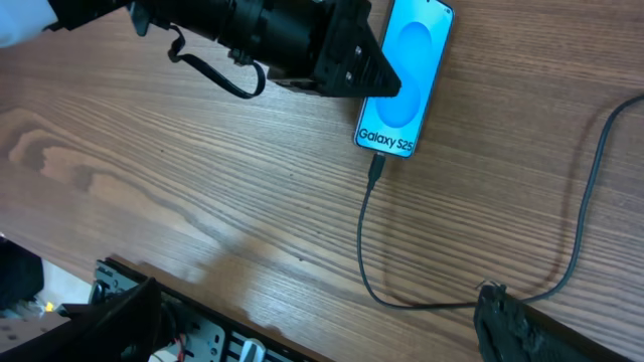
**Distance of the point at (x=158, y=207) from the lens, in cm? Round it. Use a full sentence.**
The z-distance from the camera to the point at (x=158, y=207) is 46 cm.

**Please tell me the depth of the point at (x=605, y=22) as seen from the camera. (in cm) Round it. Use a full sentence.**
In this image, the depth of the point at (x=605, y=22) is roughly 27 cm.

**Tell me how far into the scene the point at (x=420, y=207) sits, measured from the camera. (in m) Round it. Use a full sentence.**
The point at (x=420, y=207) sits 0.33 m from the camera.

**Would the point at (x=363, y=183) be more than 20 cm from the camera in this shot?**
yes

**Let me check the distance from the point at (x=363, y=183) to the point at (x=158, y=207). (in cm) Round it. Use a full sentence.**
Measured point to point, the point at (x=363, y=183) and the point at (x=158, y=207) are 30 cm apart.

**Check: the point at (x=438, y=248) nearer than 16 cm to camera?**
no

